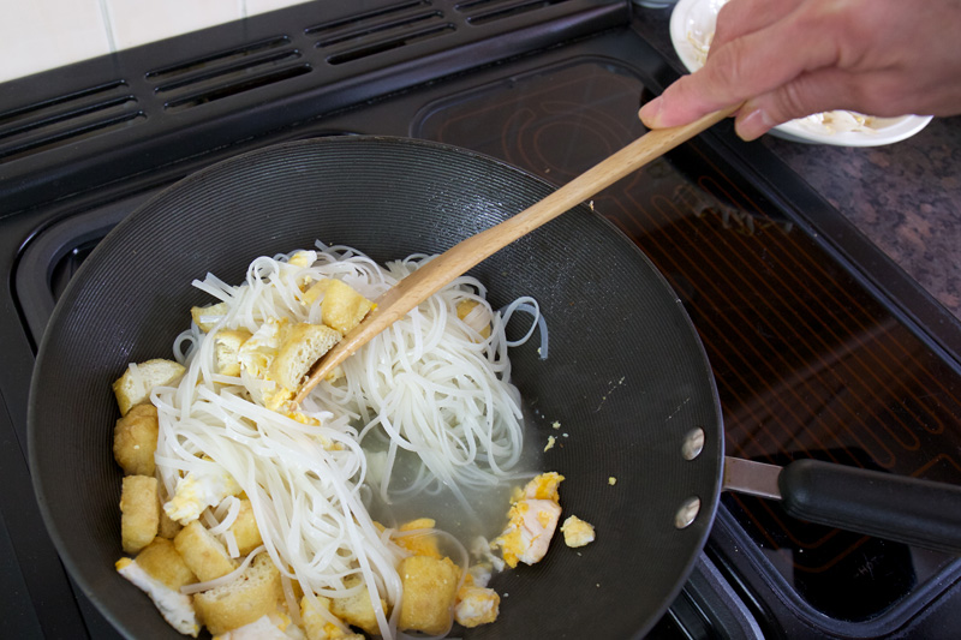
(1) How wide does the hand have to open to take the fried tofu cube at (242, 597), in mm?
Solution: 33 mm
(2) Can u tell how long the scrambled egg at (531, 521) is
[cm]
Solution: Around 4.3 cm long.
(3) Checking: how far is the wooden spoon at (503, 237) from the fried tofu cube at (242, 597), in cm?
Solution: It's about 17.4 cm.
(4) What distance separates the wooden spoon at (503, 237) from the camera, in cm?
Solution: Close to 39.2 cm.
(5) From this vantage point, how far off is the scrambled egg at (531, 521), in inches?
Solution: It's 15.2 in away.
